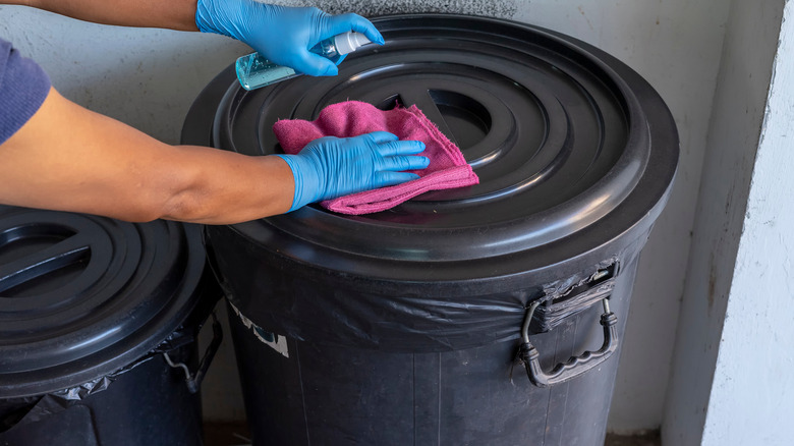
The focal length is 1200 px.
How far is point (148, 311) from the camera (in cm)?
131.1
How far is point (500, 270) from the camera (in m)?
1.122
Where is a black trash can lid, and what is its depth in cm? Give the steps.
Position in the image: (501, 124)
Edge pixels: (183, 141), (676, 145)
Size in the image = √((676 − 183)² + (145 − 141)²) = 493 px
Actual size ≈ 53.3 cm
Depth = focal length × actual size ÷ size in the image = 1200 × 53.3 ÷ 493 = 129.7 cm
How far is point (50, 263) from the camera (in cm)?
135.3
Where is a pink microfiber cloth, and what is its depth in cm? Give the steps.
Position in the image: (381, 121)
Edge pixels: (275, 123), (478, 178)
Size in the image = √((478 − 275)² + (178 − 123)²) = 210 px
Actual size ≈ 22.3 cm
Depth = focal length × actual size ÷ size in the image = 1200 × 22.3 ÷ 210 = 127.4 cm
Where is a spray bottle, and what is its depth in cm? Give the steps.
Position in the image: (277, 73)
Edge pixels: (237, 78), (369, 39)
Size in the image = √((369 − 237)² + (78 − 39)²) = 138 px
Actual size ≈ 15.4 cm
Depth = focal length × actual size ÷ size in the image = 1200 × 15.4 ÷ 138 = 133.9 cm
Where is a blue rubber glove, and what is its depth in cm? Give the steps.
Position in the image: (352, 166)
Edge pixels: (295, 176), (423, 148)
Size in the image = √((423 − 295)² + (176 − 148)²) = 131 px
Actual size ≈ 13.3 cm
Depth = focal length × actual size ÷ size in the image = 1200 × 13.3 ÷ 131 = 121.8 cm
